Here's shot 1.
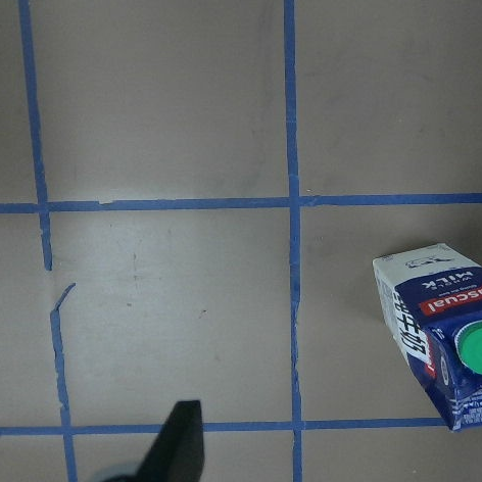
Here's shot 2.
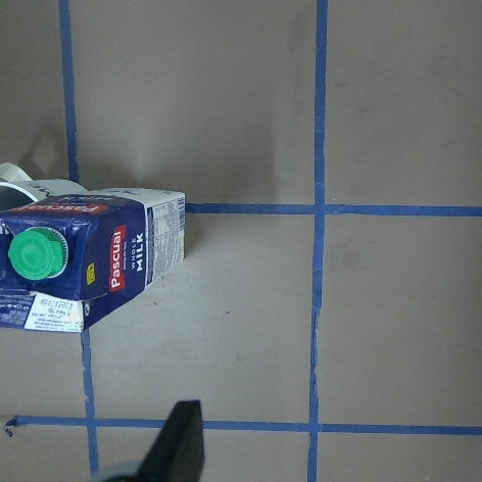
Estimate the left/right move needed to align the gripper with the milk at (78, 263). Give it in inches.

left 5.9

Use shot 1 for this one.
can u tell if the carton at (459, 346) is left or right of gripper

right

